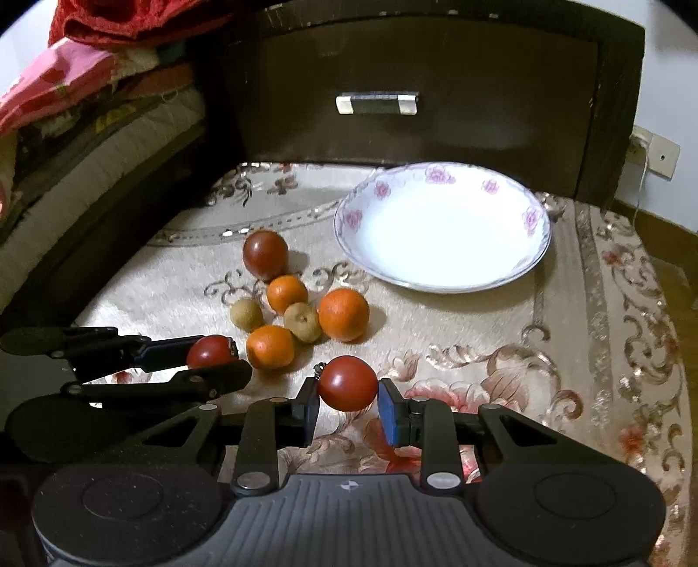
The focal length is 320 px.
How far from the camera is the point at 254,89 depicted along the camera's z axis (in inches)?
13.15

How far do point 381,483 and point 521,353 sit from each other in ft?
0.558

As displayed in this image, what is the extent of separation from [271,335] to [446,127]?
270 mm

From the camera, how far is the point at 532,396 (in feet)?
0.555

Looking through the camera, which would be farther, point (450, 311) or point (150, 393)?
point (450, 311)

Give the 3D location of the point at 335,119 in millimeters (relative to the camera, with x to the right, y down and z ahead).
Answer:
(-20, -221, 334)

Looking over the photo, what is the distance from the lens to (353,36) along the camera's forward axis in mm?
244

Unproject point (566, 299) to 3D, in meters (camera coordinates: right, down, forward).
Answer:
(0.164, -0.006, 0.208)

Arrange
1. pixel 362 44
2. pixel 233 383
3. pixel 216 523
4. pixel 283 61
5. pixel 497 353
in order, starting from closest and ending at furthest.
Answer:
1. pixel 216 523
2. pixel 233 383
3. pixel 497 353
4. pixel 362 44
5. pixel 283 61

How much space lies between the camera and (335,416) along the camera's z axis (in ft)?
0.611

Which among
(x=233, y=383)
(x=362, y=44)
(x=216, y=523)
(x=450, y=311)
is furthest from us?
(x=362, y=44)

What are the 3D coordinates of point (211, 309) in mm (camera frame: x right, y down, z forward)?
(-121, 1, 260)

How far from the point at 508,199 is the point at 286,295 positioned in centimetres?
21.5

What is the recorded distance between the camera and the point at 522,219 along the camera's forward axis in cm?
24.6

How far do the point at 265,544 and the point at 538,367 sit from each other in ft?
0.633

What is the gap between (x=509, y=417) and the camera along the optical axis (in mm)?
79

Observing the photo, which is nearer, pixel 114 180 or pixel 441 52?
pixel 441 52

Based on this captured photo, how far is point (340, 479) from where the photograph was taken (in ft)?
0.187

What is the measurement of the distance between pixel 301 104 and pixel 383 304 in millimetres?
274

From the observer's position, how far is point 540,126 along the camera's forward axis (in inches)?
9.47

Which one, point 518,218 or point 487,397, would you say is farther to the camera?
point 518,218

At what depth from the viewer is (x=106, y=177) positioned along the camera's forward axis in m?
0.287

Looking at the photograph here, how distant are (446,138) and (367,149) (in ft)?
0.321
